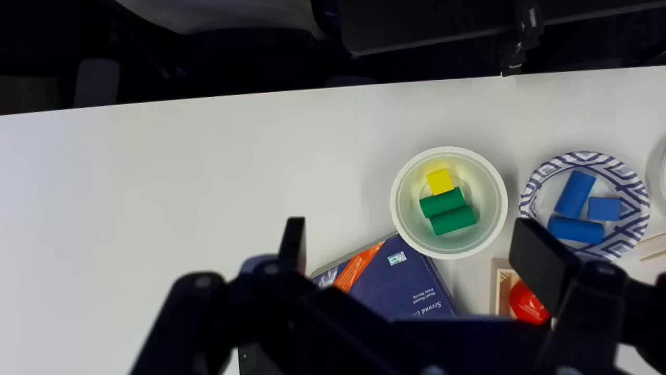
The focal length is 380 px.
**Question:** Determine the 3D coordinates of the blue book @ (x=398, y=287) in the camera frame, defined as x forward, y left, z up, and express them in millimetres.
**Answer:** 558, -92, -143

